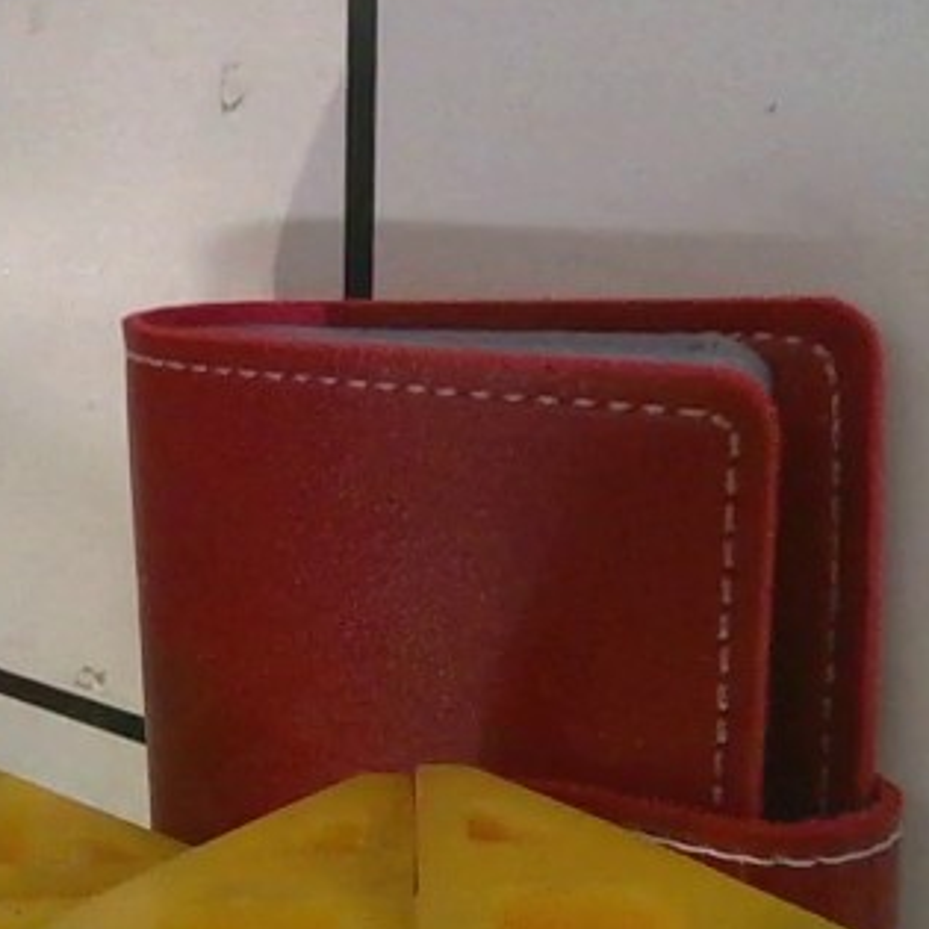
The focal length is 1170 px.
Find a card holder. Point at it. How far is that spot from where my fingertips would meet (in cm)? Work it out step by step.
Where the fingertips would meet: at (411, 837), depth: about 9.3 cm
Card holder: at (552, 544), depth: about 9.5 cm
Ahead = object depth - fingertip depth = 9.5 - 9.3 = 0.2 cm
Right of the fingertips: about 1.2 cm
Down from the fingertips: about -2.3 cm
Distance = sqrt(ahead^2 + right^2 + down^2) = sqrt(0.2^2 + 1.2^2 + (-2.3)^2) = 2.6 cm
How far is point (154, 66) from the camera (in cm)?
14.1
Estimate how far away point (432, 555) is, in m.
0.101
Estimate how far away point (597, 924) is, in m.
0.071
